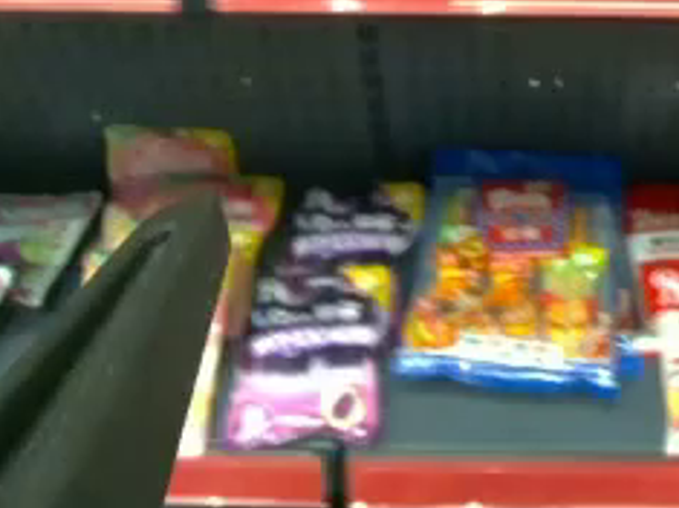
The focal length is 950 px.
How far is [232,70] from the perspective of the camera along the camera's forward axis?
2.665 feet

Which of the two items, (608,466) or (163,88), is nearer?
(608,466)

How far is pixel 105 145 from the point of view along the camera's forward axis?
893 millimetres

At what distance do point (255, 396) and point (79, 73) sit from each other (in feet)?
1.085

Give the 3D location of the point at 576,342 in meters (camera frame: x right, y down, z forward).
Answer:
(0.171, 0.064, 0.666)

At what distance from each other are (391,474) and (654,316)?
0.730 ft

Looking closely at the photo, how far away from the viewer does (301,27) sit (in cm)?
77.2

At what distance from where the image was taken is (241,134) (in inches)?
33.67

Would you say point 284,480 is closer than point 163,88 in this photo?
Yes

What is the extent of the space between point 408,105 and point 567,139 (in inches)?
5.42

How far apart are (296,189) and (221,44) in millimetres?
138

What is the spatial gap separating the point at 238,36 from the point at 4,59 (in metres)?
0.199

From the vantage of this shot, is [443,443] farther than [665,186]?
No

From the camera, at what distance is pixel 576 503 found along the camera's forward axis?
2.111 ft

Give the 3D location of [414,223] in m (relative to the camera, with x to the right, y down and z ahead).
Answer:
(0.063, -0.024, 0.778)

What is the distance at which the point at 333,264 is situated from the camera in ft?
2.511

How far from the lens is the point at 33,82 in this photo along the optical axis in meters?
0.858

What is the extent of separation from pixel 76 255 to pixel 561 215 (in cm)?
40.4

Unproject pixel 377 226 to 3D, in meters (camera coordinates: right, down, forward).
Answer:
(0.033, -0.022, 0.785)

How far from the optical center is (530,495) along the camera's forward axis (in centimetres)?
64.6

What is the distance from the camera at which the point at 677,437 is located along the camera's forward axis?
628mm
